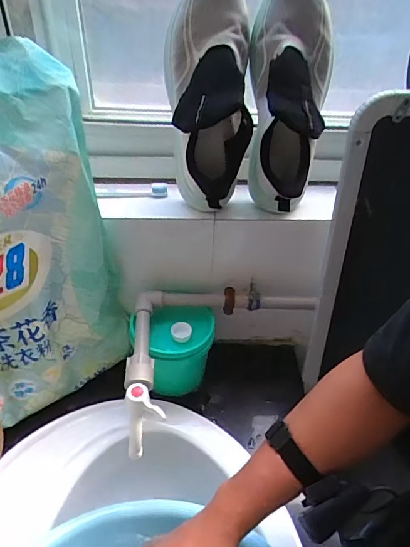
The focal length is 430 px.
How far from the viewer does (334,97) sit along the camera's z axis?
67.0 cm

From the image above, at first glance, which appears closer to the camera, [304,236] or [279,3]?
[279,3]

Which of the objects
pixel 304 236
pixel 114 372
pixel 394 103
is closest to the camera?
pixel 394 103

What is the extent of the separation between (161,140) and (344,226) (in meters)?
0.297

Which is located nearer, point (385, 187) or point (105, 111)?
point (385, 187)

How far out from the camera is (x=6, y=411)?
616 mm

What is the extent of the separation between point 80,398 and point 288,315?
1.169 ft

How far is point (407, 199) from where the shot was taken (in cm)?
56.0

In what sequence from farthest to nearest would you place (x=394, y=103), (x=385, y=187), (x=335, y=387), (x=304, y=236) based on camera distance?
1. (x=304, y=236)
2. (x=385, y=187)
3. (x=394, y=103)
4. (x=335, y=387)

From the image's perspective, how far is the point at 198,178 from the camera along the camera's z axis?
549mm

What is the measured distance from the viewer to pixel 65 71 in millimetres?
526

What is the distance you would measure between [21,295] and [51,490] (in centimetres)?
27.3

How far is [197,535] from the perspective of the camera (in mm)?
412

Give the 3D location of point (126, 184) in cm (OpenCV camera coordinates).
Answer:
(-12.1, -13.6, 66.6)

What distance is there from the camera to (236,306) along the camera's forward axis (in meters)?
0.660

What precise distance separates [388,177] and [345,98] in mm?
213

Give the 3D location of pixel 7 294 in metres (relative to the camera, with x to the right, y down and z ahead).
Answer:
(-0.257, 0.028, 0.558)

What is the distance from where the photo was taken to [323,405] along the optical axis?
42.3 cm

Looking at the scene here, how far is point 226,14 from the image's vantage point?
0.521 m

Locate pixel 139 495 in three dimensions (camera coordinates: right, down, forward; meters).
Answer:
(-0.102, 0.346, 0.650)

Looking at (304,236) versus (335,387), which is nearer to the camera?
(335,387)

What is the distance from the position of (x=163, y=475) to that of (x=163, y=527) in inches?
4.11

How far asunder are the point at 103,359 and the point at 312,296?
355 millimetres
